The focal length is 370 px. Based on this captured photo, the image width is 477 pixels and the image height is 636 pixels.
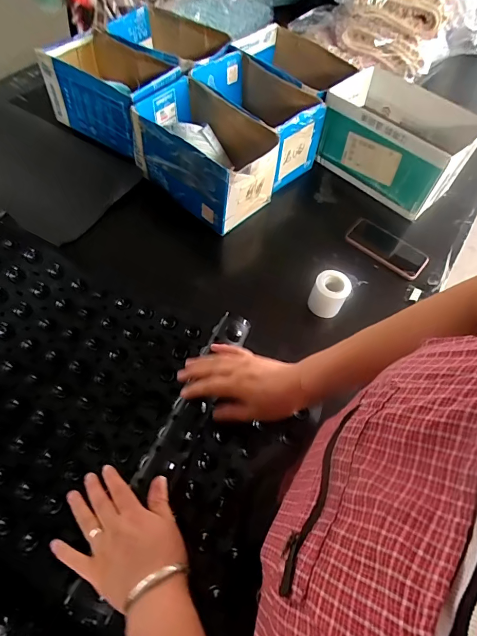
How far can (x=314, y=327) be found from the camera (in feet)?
2.24

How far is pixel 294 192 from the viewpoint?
86.7 cm

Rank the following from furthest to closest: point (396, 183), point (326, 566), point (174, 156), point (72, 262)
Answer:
point (396, 183) → point (174, 156) → point (72, 262) → point (326, 566)

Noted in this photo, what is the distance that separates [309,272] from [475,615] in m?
0.64

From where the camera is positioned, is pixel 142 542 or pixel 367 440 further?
pixel 142 542

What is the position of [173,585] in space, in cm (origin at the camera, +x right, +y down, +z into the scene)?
(-6.3, 25.9, 35.9)

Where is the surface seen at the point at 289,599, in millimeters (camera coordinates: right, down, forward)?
(31, 170, 224)

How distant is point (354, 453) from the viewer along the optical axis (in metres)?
0.26

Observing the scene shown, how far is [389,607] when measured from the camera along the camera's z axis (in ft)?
0.58

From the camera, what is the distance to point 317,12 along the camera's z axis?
1.07 meters

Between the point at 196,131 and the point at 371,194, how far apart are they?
423mm

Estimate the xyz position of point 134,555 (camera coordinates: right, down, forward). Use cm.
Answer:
(-10.7, 24.4, 38.3)

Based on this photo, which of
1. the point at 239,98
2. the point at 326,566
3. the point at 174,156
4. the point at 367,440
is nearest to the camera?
the point at 326,566

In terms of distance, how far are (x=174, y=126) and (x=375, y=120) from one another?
1.371 ft

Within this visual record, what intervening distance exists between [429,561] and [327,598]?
0.197ft

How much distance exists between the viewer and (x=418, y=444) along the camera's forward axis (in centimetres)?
22.9

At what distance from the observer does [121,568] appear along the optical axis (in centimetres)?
37.6

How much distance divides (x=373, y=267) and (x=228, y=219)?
1.020 ft

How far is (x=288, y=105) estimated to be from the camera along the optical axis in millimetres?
893

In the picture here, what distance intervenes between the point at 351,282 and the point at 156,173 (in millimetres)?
474

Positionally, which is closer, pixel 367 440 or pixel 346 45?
pixel 367 440

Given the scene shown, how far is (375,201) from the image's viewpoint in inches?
34.25
